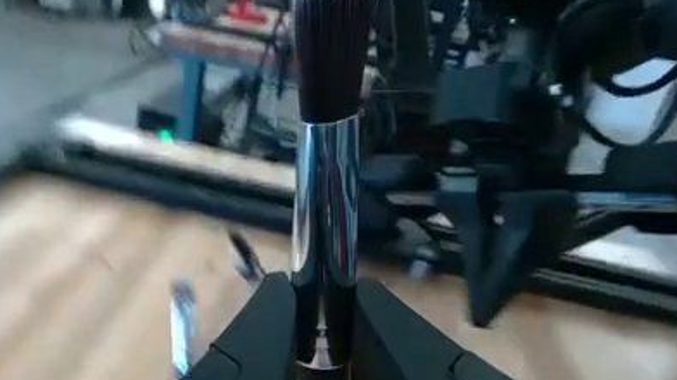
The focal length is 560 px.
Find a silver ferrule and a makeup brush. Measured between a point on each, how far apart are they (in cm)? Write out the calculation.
Silver ferrule: pixel (327, 187), depth ~ 9.1 cm
Makeup brush: pixel (330, 57), depth ~ 8.5 cm
Difference across the image ~ 2.0 cm
Depth difference = 9.1 - 8.5 = 0.6 cm
Straight-line distance = sqrt(difference across the image**2 + depth difference**2) = sqrt(2.0**2 + 0.6**2) = 2.1 cm
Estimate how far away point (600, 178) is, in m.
0.295
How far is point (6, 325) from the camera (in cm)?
37.8
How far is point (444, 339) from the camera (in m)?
0.079
